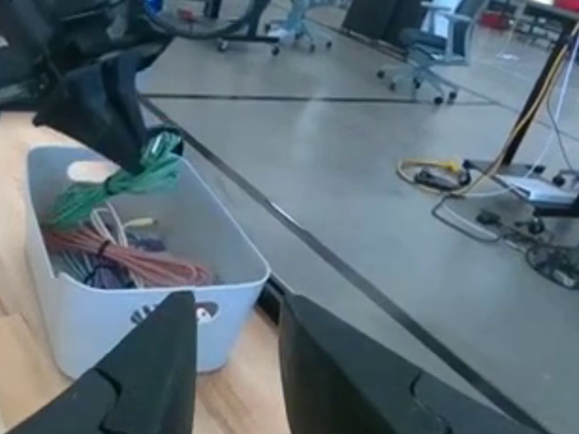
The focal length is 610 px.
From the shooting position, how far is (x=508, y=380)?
7.359 ft

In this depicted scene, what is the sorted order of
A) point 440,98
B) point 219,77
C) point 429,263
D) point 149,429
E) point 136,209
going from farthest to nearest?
point 440,98 → point 219,77 → point 429,263 → point 136,209 → point 149,429

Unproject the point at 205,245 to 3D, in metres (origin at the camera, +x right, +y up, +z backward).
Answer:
(-0.069, -0.023, -0.493)

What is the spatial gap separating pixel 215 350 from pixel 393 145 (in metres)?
3.97

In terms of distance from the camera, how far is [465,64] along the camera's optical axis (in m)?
5.58

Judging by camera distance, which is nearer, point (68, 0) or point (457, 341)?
point (68, 0)

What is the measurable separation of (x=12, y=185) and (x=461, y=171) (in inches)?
142.00

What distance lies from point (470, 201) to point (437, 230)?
576 millimetres

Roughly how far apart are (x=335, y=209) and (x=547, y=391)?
1.24m

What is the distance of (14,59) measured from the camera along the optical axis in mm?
336

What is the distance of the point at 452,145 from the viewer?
4.56 metres

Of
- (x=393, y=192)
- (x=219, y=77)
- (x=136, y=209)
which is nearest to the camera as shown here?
(x=136, y=209)

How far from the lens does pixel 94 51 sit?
1.159 ft

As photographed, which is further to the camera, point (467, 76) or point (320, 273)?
point (467, 76)

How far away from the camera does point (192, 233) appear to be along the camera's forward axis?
1.684 ft

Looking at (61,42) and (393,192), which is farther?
(393,192)

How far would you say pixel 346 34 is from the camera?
5.99 meters

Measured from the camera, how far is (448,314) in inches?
99.56

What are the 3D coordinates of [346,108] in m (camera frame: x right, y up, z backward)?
(0.413, 0.837, -4.833)

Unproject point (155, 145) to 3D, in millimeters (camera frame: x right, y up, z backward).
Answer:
(-88, 47, -392)

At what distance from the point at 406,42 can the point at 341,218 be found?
10.053 feet

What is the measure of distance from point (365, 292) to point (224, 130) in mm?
1598

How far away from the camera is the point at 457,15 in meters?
5.20
